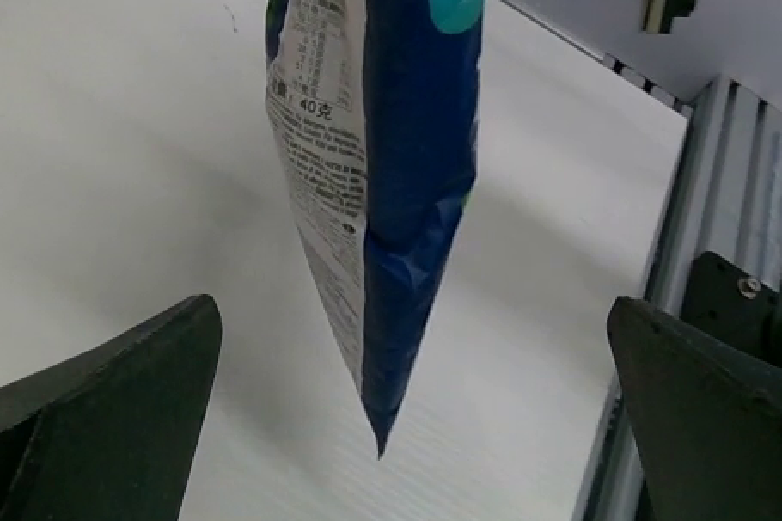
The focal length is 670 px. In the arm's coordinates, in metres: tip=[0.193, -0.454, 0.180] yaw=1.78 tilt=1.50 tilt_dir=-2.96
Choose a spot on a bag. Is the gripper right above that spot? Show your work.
Bag: pixel (375, 12)
Spot straight below the gripper: (286, 502)
Error right in the picture: about -0.025 m, ignoring height (the point only appears right of the landing spot because of the viewpoint)
Error up in the picture: about 0.045 m
Picture right, in the arm's axes = (cos(yaw), sin(yaw)) = (cos(1.78), sin(1.78)) = (-0.208, 0.978)
Picture up, in the arm's axes = (-sin(yaw), cos(yaw)) = (-0.978, -0.208)
Move = error right * picture right + error up * picture up = -0.025 * (-0.208, 0.978) + 0.045 * (-0.978, -0.208) = (-0.039, -0.034) m
Goal = tip + move = (0.193, -0.454) + (-0.039, -0.034) = (0.154, -0.488) m
Length of the move = sqrt((-0.039)^2 + (-0.034)^2) = 0.052 m
Lined up (within 0.02 m)? 0.052 >= 0.02, so no
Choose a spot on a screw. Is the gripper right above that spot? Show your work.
Screw: pixel (748, 286)
Spot straight below the gripper: (286, 502)
Error right in the picture: about 0.276 m
Error up in the picture: about 0.155 m
Picture right, in the arm's axes = (cos(yaw), sin(yaw)) = (cos(1.78), sin(1.78)) = (-0.208, 0.978)
Picture up, in the arm's axes = (-sin(yaw), cos(yaw)) = (-0.978, -0.208)
Move = error right * picture right + error up * picture up = 0.276 * (-0.208, 0.978) + 0.155 * (-0.978, -0.208) = (-0.209, 0.238) m
Goal = tip + move = (0.193, -0.454) + (-0.209, 0.238) = (-0.016, -0.216) m
Length of the move = sqrt((-0.209)^2 + 0.238^2) = 0.317 m
Lined up (within 0.02 m)? 0.317 >= 0.02, so no
